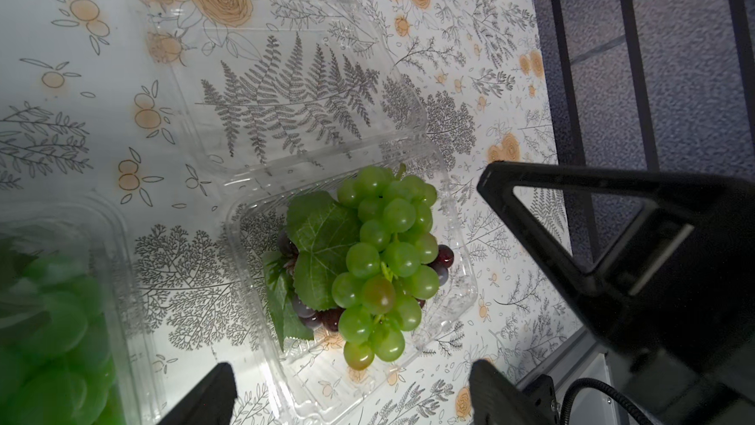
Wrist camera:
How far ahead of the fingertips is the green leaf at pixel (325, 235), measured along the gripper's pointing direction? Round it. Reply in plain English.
I'd say 3 in.
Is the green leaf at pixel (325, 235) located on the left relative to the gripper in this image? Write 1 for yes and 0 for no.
1
